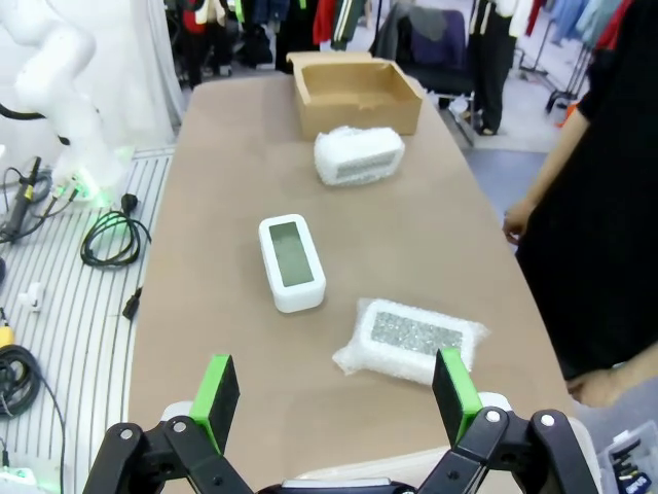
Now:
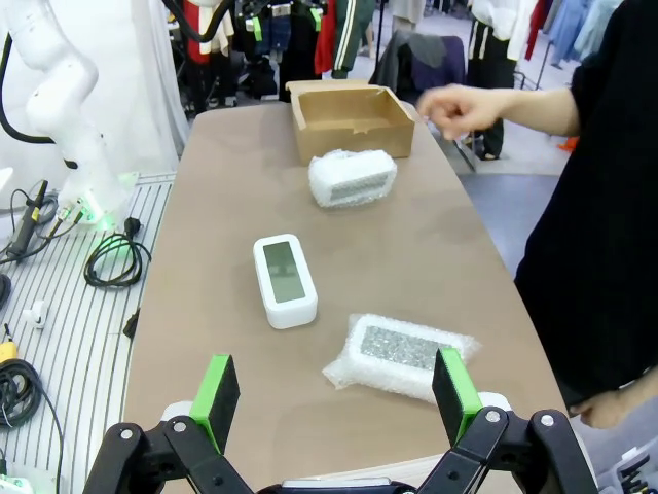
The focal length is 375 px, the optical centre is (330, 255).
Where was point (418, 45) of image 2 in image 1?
[419, 18]
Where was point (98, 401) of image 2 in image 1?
[99, 386]
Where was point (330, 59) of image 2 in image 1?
[329, 29]
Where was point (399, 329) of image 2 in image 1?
[409, 315]
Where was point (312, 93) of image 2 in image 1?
[315, 65]
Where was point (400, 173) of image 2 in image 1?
[407, 151]
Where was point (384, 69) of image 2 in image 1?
[383, 40]
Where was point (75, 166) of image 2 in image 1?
[69, 142]
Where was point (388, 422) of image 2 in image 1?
[397, 408]
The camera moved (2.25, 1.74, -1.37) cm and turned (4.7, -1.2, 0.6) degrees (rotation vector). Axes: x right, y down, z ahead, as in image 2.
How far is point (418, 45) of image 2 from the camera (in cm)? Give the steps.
Same point in image 1: (419, 18)
Lens distortion: too large to triangulate
Depth ≈ 217.5 cm
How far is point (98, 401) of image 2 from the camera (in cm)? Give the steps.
Same point in image 1: (99, 386)
Lens distortion: too large to triangulate
Depth ≈ 53.7 cm
